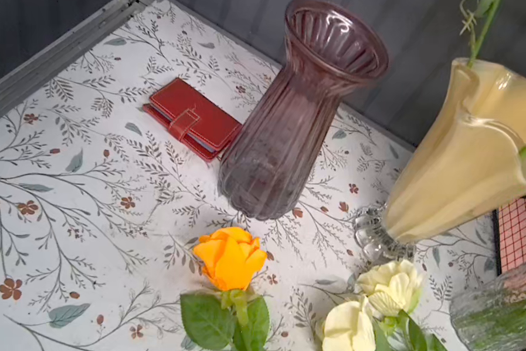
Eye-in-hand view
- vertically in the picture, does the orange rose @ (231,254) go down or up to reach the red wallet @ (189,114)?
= up
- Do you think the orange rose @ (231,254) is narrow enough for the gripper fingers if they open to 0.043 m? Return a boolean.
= False
